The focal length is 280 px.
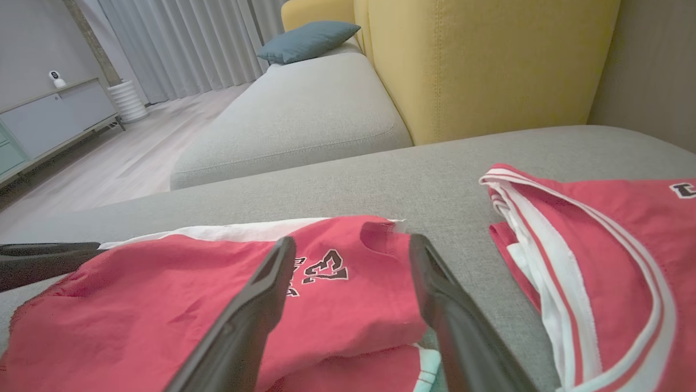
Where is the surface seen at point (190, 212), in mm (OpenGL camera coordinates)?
(-201, -21, -356)

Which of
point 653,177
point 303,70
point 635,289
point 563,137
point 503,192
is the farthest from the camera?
point 303,70

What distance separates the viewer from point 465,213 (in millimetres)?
257

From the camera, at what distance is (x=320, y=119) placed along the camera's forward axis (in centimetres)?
64.7

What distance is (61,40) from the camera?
100.00 inches

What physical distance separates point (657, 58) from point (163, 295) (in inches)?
26.38

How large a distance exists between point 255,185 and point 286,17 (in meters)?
2.659

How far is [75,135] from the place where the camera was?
219.9 centimetres

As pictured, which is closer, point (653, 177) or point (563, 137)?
point (653, 177)

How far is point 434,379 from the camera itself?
14.8 centimetres

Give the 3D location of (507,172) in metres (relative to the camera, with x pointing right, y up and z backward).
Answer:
(0.124, 0.018, -0.220)

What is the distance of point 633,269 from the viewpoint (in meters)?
0.152

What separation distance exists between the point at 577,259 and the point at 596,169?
18.7 cm

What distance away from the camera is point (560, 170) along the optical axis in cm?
29.6

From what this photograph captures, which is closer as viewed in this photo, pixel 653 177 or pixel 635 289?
pixel 635 289

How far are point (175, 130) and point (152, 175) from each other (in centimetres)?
89.5

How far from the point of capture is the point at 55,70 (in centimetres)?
242.0

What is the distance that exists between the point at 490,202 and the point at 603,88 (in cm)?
42.3

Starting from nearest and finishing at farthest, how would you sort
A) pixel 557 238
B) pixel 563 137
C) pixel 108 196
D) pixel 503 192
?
pixel 557 238 < pixel 503 192 < pixel 563 137 < pixel 108 196

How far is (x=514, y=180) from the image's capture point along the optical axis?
20.9cm

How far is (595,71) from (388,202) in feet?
1.509

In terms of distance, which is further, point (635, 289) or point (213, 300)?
point (213, 300)

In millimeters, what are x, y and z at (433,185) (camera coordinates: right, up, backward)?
(92, 11, -305)
